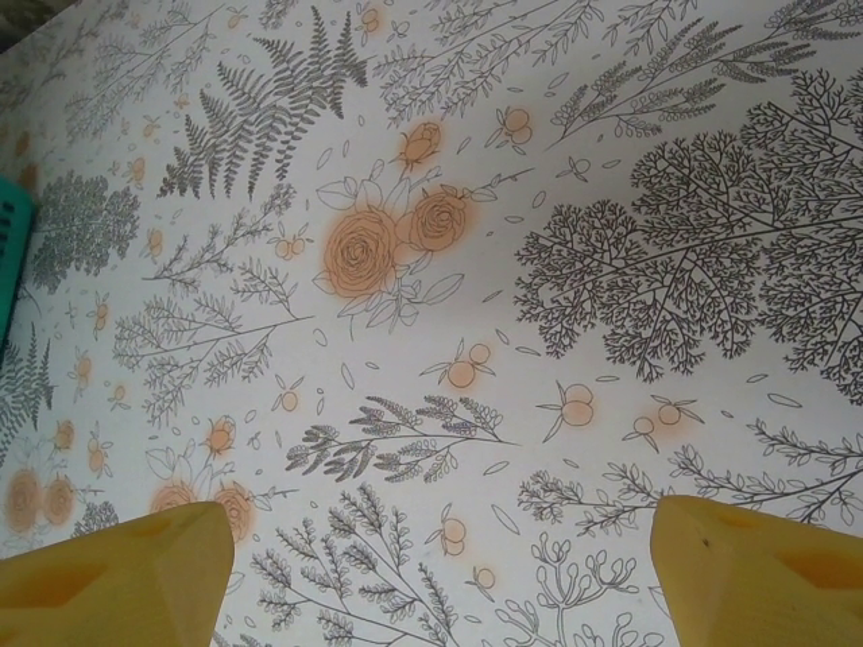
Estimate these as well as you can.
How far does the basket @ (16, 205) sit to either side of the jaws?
left by 30 cm
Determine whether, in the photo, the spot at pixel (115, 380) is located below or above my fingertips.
above
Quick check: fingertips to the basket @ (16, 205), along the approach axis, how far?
about 31 cm
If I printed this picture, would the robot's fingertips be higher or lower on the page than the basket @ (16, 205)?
lower
